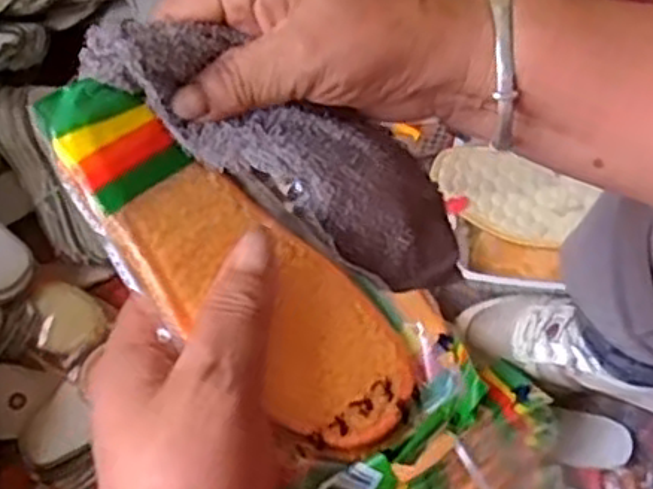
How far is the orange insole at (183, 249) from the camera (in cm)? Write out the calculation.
Edges: (33, 109), (399, 423)
True size ≈ 16.8 cm
Apparent size = √((399 - 33)² + (423 - 109)²) = 482 px
Focal length ≈ 860 px
Distance from the camera = focal length × true size / apparent size = 860 × 16.8 / 482 = 30.0 cm
